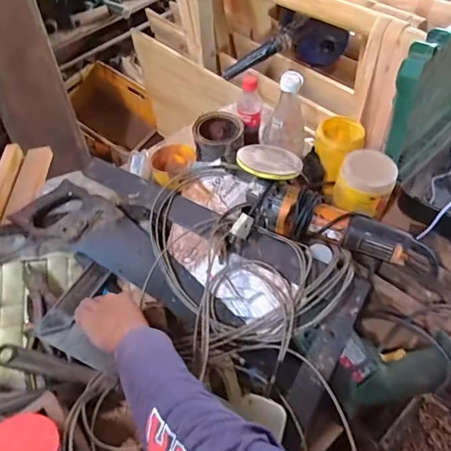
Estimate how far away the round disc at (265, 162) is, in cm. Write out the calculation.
Edges: (236, 156), (302, 169)
True size ≈ 11.0 cm
Size in pixels = √((302 - 236)² + (169 - 156)²) = 67 px
Focal length ≈ 390 px
Depth = focal length × true size / size in pixels = 390 × 11.0 / 67 = 64.0 cm
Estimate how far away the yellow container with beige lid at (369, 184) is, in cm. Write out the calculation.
Edges: (375, 150), (353, 212)
True size ≈ 11.6 cm
Size in pixels = √((375 - 353)² + (212 - 150)²) = 66 px
Depth = focal length × true size / size in pixels = 390 × 11.6 / 66 = 68.5 cm
